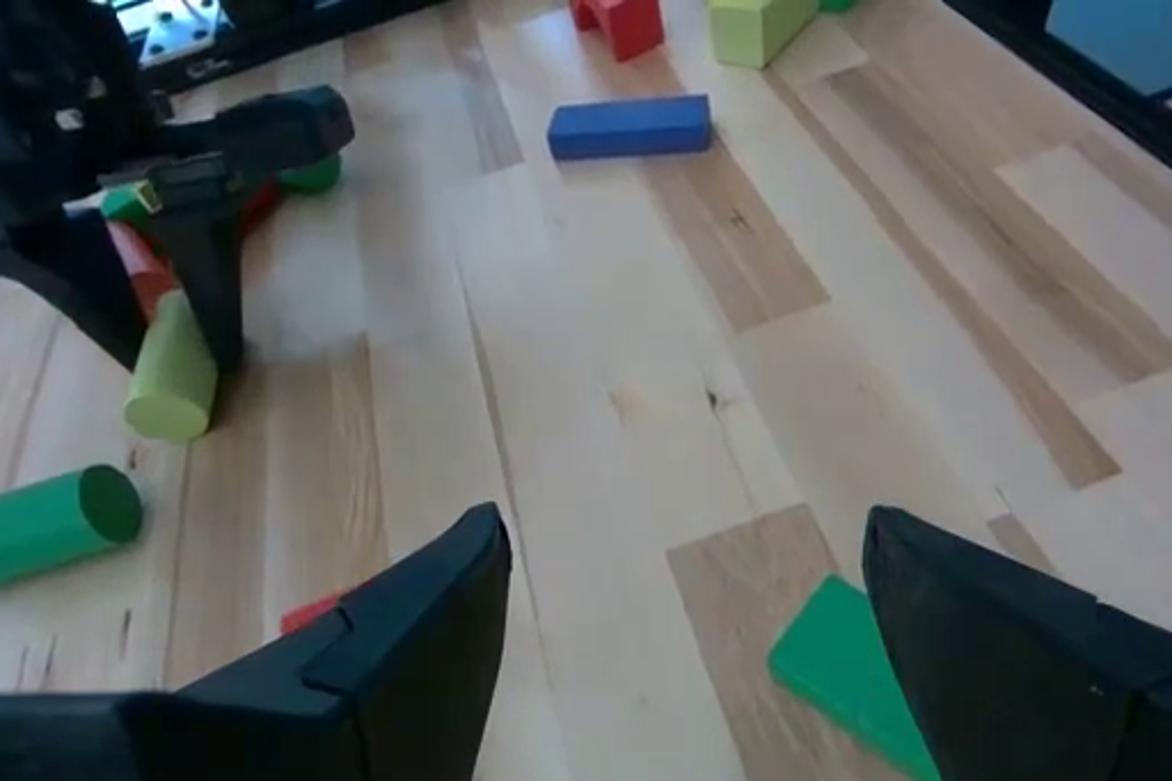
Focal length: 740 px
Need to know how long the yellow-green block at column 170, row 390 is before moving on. Probably 5.2 cm.
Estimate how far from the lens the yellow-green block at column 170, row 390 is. It's 28.3 cm away.
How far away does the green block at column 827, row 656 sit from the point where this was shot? Estimated at 18.7 cm.
